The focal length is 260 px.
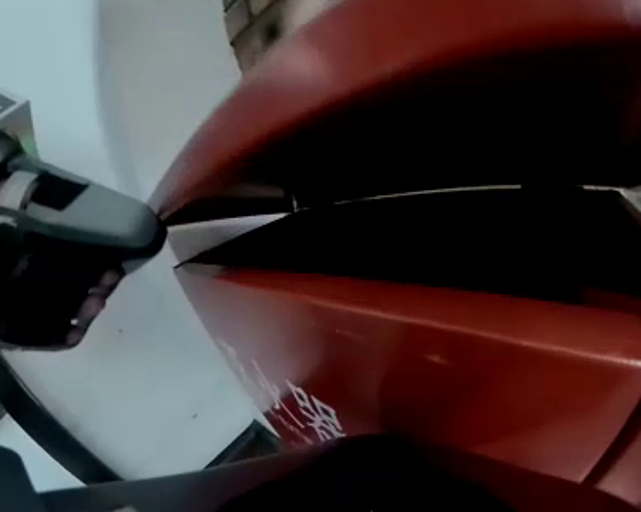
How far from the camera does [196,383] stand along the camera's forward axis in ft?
1.52

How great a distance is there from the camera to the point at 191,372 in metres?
0.45

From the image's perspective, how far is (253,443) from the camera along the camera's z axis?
55.3 centimetres

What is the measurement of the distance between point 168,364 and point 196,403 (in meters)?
0.12

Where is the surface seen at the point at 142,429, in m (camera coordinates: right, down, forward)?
(-0.362, 0.310, 0.403)

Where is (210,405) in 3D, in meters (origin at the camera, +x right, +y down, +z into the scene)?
(-0.248, 0.305, 0.494)

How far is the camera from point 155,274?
1.252 ft

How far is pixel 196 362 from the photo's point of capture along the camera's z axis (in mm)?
455

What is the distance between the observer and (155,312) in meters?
0.40

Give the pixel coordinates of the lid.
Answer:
(551, 30)

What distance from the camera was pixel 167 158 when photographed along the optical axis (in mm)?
352

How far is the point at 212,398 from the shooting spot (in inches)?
19.42

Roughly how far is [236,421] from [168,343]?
29.1 centimetres

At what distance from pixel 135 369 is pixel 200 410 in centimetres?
17.0
